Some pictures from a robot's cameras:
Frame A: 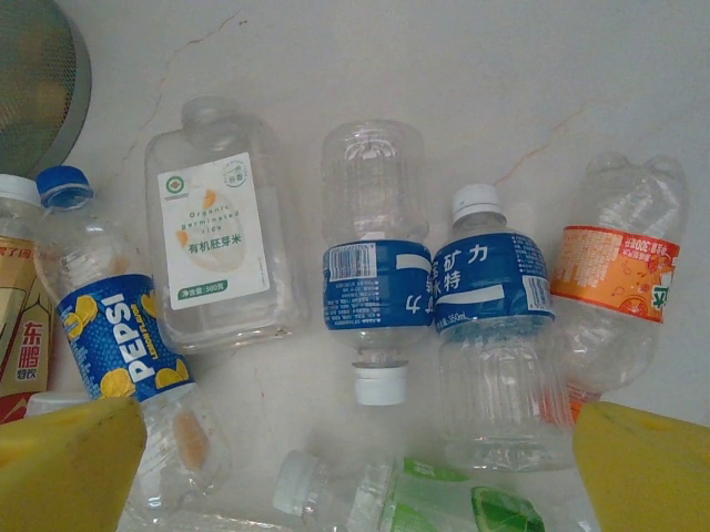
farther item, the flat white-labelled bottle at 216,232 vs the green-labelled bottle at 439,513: the flat white-labelled bottle
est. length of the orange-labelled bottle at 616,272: 138 mm
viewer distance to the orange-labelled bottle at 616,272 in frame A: 224 mm
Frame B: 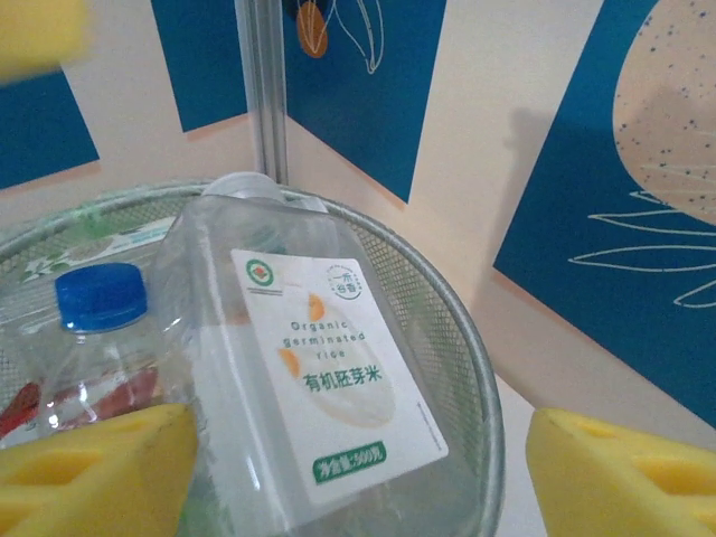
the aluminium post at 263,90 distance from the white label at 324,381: 549 mm
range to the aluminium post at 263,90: 600 mm
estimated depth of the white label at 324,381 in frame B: 143 mm
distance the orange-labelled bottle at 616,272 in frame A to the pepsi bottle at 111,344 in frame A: 278 mm
